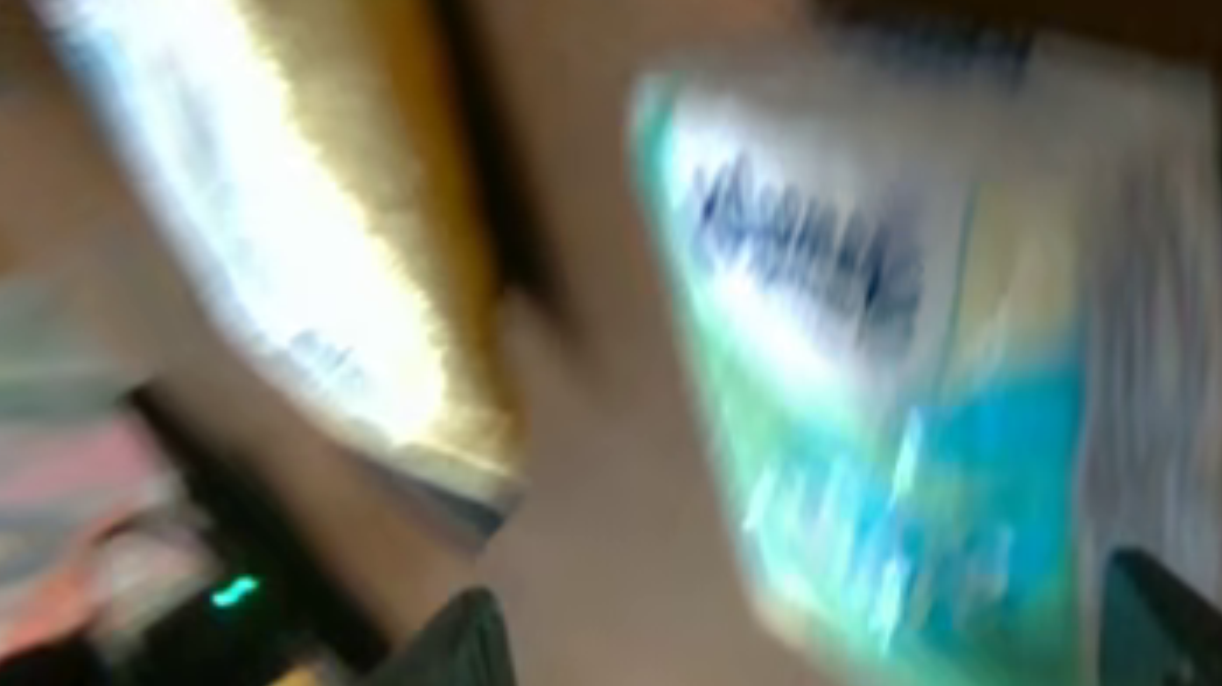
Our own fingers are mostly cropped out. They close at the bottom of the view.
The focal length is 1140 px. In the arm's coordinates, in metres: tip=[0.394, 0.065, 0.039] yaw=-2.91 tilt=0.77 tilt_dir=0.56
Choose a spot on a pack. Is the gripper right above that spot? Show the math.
Pack: at (943, 411)
Going straight down, the gripper lands at: (896, 543)
Error right in the picture ≈ 0.000 m
Error up in the picture ≈ 0.014 m
Picture right, in the arm's axes = (cos(yaw), sin(yaw)) = (cos(-2.91), sin(-2.91)) = (-0.973, -0.230)
Picture up, in the arm's axes = (-sin(yaw), cos(yaw)) = (0.230, -0.973)
Move = error right × picture right + error up × picture up = 0.000 × (-0.973, -0.230) + 0.014 × (0.230, -0.973) = (0.003, -0.014) m
New position = tip + move = (0.394, 0.065) + (0.003, -0.014) = (0.397, 0.051) m
Length of the move = √(0.003² + (-0.014)²) = 0.014 m
Lined up (within 0.02 m)? 0.014 < 0.02, so yes
